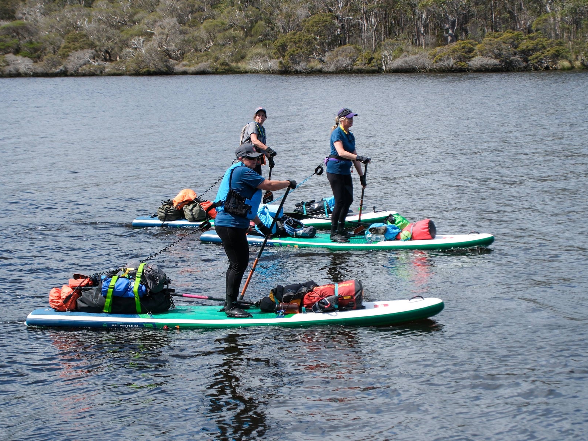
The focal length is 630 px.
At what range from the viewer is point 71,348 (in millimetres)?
9326

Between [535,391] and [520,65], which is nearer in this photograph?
[535,391]

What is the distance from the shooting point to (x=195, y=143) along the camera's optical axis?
30981 millimetres

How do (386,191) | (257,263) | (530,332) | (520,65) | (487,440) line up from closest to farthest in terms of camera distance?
(487,440) < (530,332) < (257,263) < (386,191) < (520,65)

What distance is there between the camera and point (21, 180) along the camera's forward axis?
74.4ft

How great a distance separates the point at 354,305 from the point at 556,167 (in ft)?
47.7

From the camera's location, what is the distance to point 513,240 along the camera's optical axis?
13740 mm

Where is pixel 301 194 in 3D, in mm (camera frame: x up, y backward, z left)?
(789, -19514, -223)

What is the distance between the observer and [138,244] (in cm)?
1474

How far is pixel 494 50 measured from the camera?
233 feet

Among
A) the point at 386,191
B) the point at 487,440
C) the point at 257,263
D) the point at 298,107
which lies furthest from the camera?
the point at 298,107

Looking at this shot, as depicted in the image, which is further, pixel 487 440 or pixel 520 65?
pixel 520 65

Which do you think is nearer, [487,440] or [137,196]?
[487,440]

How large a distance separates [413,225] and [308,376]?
6214mm

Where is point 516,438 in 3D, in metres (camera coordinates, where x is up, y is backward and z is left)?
(-2.34, -6.77, -2.39)

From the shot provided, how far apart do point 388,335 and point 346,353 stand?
33.7 inches

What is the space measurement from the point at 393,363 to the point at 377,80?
6178 cm

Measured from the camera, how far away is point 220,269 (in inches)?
508

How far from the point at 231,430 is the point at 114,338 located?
3.23 metres

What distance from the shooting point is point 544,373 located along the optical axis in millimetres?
8019

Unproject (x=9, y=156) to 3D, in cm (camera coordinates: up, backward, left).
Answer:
(280, -2769, 1241)

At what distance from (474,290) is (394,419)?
438 centimetres

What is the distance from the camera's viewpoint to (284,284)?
11744mm
